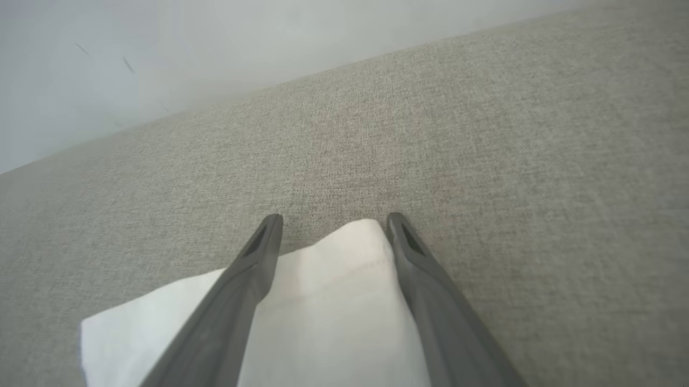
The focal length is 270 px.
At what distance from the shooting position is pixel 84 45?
272 millimetres

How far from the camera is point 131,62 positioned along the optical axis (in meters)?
0.288

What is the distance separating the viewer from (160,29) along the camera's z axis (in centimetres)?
25.5

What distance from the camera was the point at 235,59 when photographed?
277 millimetres

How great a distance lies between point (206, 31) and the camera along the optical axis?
0.255 m

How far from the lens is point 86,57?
0.285 metres

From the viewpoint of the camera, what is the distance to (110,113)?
1.181 feet

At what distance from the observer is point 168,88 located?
31.7 centimetres

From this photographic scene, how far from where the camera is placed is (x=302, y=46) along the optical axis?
260mm

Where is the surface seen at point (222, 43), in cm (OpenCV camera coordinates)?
(-12.5, -17.4, 26.4)

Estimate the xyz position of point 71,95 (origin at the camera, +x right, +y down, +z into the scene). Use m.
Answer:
(-0.366, -0.160, 0.336)

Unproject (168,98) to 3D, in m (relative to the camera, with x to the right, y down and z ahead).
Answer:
(-0.225, -0.148, 0.331)
